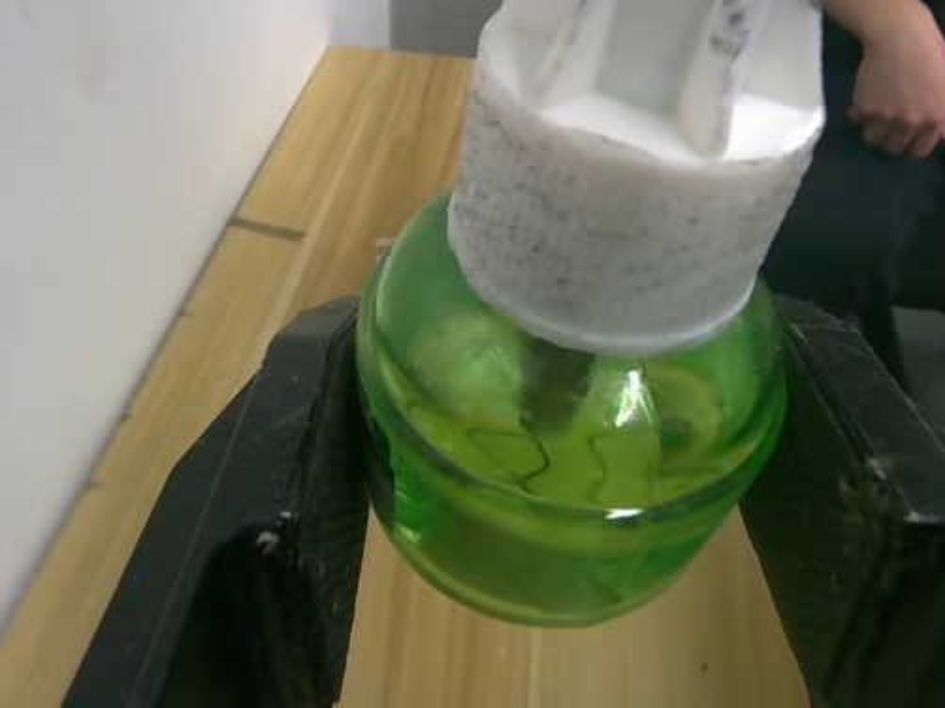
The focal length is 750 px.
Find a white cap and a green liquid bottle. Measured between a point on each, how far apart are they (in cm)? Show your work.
White cap: at (646, 104), depth ≈ 5.3 cm
Green liquid bottle: at (550, 481), depth ≈ 6.2 cm
Difference across the image ≈ 3.0 cm
Depth difference = 6.2 - 5.3 = 0.9 cm
Distance = √(difference across the image² + depth difference²) = √(3.0² + 0.9²) = 3.1 cm
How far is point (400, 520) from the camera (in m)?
0.07
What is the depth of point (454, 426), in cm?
6.3
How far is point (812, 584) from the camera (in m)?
0.07
